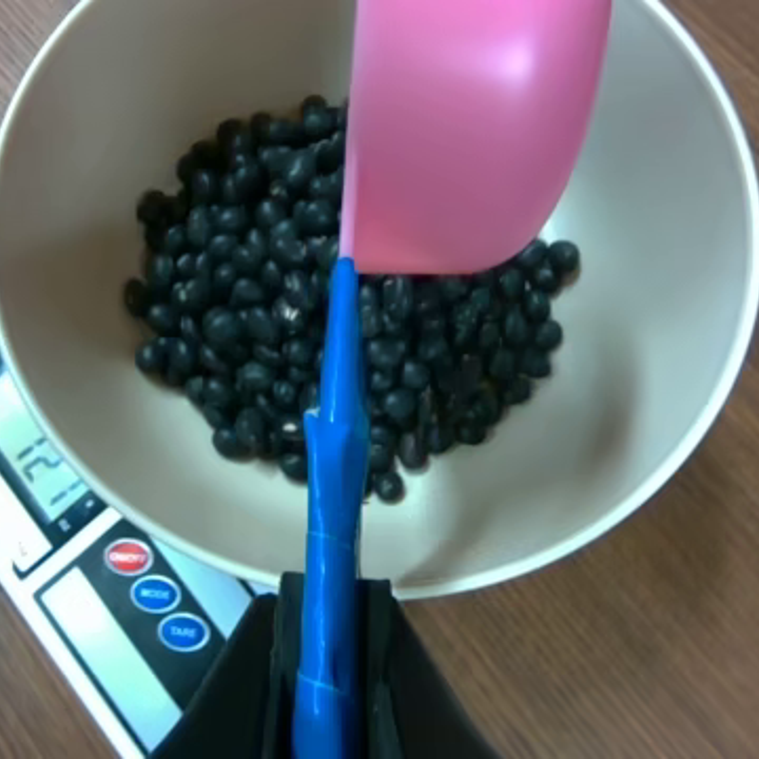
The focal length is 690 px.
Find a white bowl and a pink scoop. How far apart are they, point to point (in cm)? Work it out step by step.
White bowl: pixel (148, 70), depth ≈ 18.0 cm
Pink scoop: pixel (475, 72), depth ≈ 10.3 cm
Offset in the image plane ≈ 7.8 cm
Depth offset = 18.0 − 10.3 = 7.7 cm
Straight-line distance = √(offset in the image plane² + depth offset²) = √(7.8² + 7.7²) = 11.0 cm
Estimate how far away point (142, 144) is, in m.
0.190
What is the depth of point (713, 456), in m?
0.233
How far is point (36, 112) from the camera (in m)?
0.157
